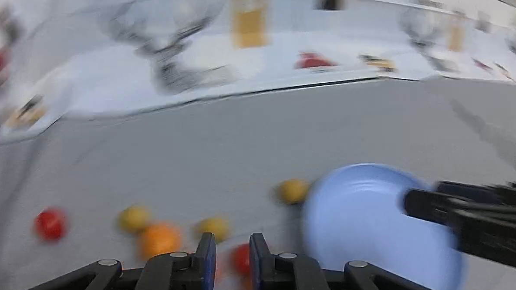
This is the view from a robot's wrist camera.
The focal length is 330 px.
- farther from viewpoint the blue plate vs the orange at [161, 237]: the blue plate
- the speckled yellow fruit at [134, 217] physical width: 1.2 inches
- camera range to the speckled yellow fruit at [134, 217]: 11.3 inches
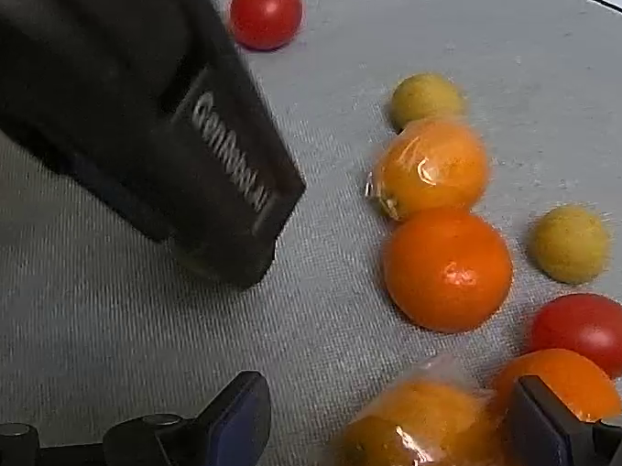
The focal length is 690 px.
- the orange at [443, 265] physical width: 1.5 inches
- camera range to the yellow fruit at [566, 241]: 8.8 inches
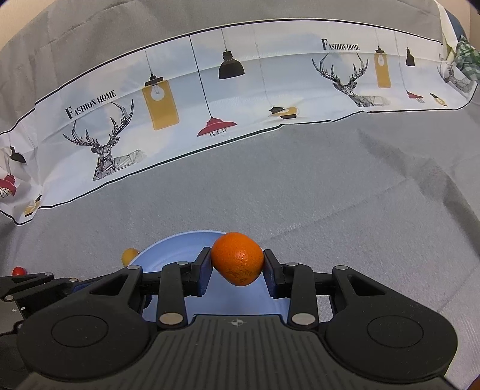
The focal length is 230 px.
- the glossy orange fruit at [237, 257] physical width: 1.3 inches
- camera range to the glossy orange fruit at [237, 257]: 4.7 inches
